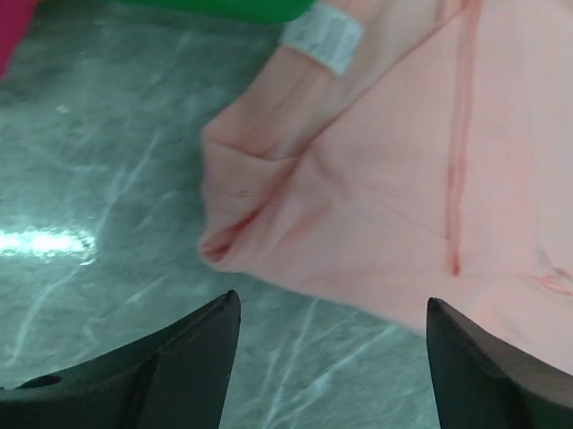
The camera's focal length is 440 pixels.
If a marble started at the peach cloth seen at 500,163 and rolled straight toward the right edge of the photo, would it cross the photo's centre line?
no
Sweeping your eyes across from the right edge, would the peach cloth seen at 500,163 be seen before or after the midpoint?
before
